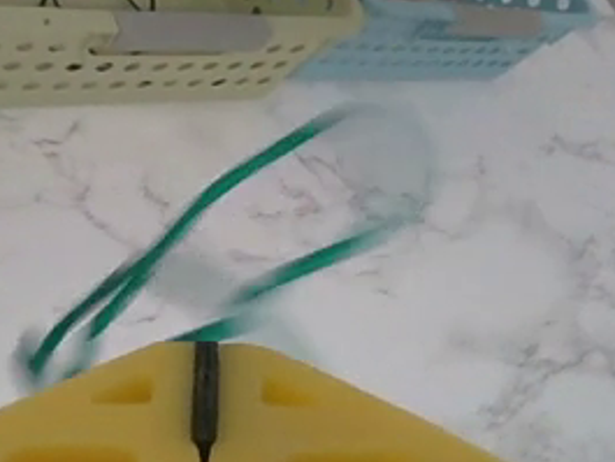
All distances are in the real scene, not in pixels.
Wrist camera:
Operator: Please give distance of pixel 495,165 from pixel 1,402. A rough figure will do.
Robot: about 358 millimeters
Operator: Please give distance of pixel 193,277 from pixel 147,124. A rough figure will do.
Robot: about 83 millimeters
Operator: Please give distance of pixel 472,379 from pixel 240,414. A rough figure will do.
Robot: about 427 millimeters
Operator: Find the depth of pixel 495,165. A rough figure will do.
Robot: about 591 millimeters
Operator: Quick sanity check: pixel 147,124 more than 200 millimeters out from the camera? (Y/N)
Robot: Y
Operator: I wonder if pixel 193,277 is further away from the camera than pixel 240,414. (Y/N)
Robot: Y
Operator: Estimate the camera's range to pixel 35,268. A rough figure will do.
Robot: about 376 millimeters
